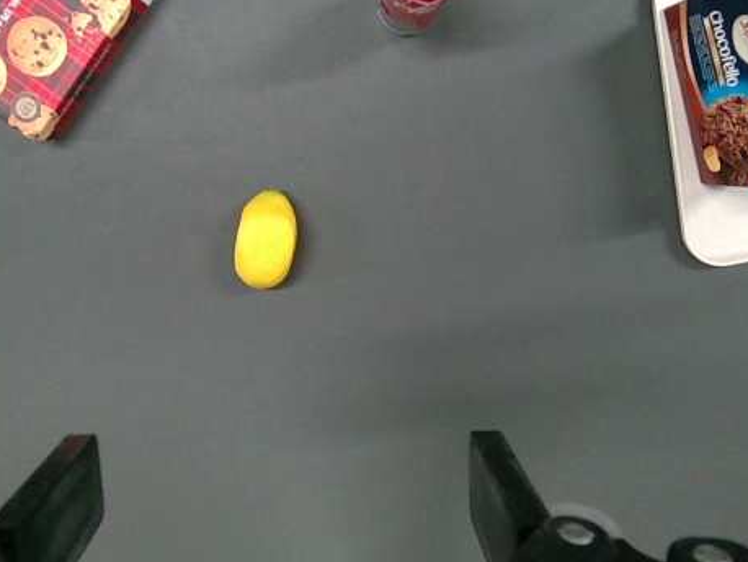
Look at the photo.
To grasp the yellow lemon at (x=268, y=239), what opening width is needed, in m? About 0.051 m.
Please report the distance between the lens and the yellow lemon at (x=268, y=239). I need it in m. About 0.513 m.
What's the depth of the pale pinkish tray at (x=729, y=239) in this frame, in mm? About 556 mm.
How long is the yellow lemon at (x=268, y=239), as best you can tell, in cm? About 8.2 cm.
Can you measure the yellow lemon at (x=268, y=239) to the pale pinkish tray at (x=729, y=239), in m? About 0.404 m.
